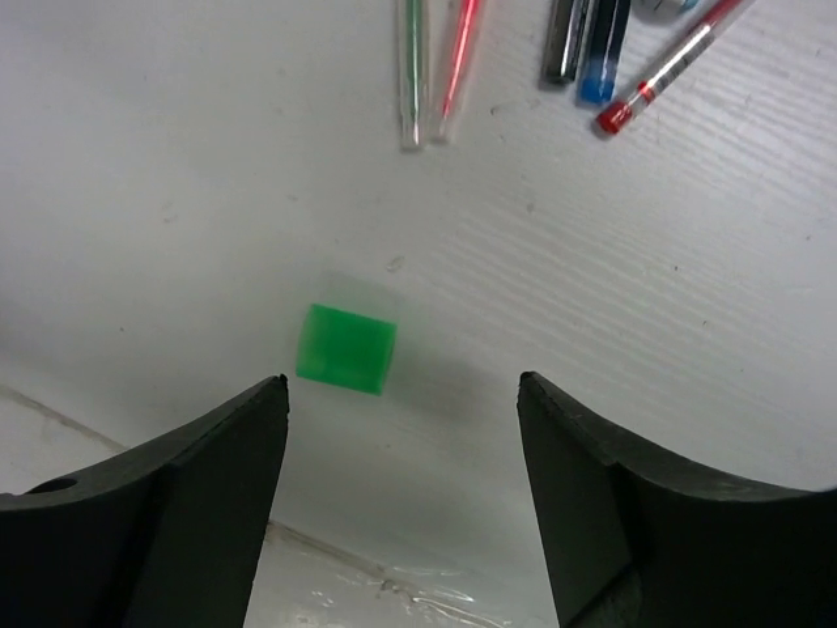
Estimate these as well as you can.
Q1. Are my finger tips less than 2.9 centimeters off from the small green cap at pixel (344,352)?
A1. No.

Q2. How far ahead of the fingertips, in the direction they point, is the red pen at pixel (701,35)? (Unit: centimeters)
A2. 7.7

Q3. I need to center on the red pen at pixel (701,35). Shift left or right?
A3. right

